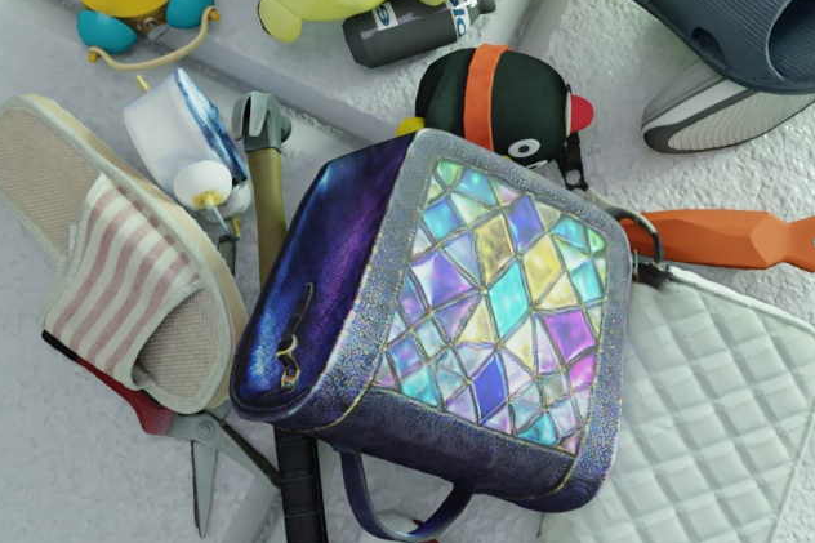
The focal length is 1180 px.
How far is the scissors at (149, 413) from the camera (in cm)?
79.3
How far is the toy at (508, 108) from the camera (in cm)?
80.9
